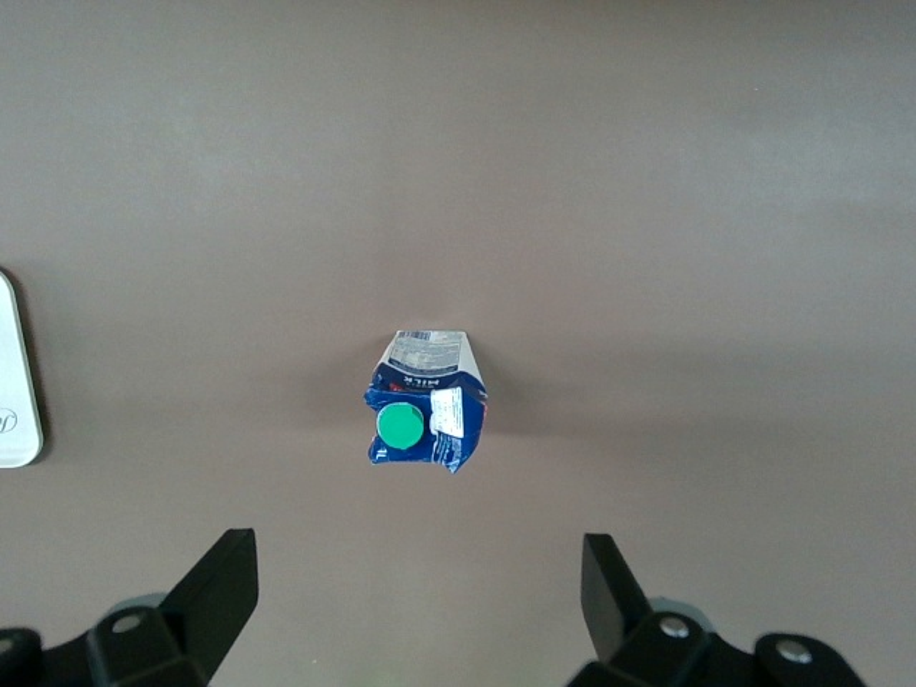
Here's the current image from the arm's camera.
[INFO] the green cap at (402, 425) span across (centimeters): 3
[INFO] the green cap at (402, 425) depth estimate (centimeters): 39
